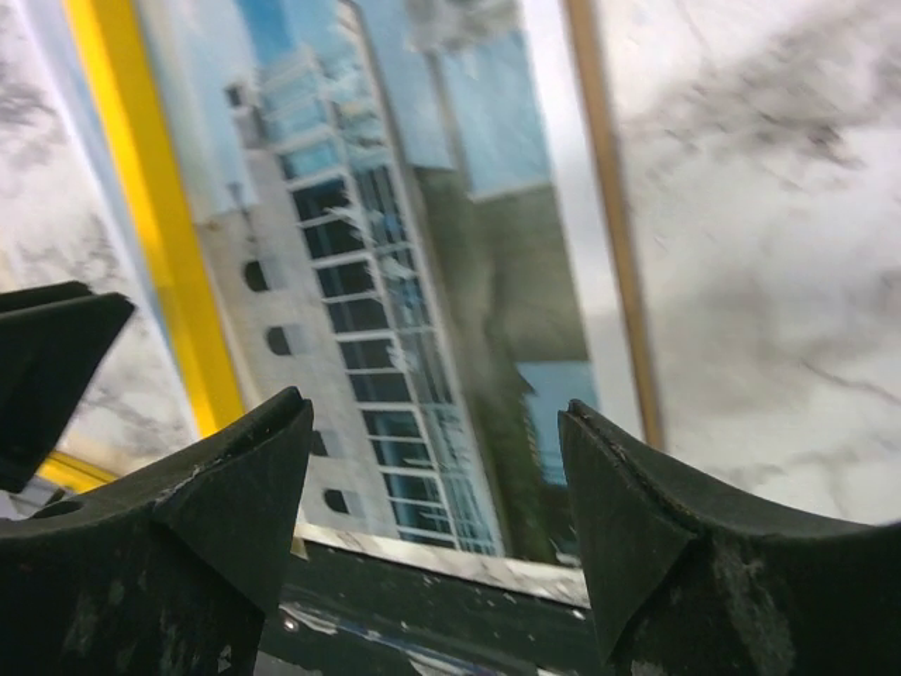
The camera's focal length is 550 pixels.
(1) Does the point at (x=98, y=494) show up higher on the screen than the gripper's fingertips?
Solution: nope
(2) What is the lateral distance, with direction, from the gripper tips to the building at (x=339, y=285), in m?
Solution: 0.046 to the left
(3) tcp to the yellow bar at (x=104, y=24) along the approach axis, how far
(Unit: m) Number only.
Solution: 0.190
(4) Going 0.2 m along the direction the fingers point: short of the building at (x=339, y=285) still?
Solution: nope
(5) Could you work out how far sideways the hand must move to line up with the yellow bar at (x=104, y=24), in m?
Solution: 0.153 to the left
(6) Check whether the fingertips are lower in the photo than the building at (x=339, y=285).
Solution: yep
